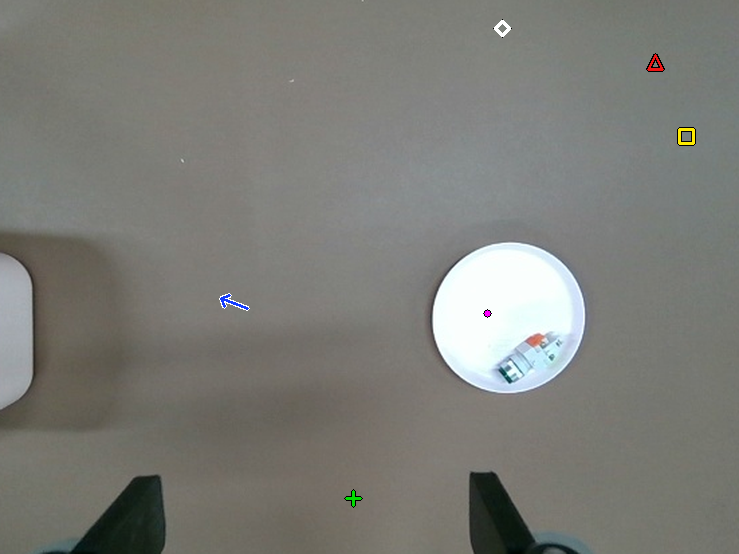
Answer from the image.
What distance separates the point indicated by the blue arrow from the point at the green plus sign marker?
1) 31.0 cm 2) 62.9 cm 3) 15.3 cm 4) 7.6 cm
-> 1)
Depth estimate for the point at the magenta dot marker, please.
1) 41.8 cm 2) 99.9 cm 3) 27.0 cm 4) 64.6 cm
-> 4)
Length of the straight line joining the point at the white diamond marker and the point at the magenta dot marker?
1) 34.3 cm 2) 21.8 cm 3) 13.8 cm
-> 1)
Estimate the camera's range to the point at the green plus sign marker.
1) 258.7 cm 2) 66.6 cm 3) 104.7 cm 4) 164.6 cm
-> 2)
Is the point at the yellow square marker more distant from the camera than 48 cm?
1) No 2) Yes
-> 2)
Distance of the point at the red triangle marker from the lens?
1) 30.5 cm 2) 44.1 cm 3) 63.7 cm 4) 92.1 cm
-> 3)
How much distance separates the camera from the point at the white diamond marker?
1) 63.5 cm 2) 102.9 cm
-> 1)
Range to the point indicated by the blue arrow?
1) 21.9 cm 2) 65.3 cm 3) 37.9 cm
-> 2)
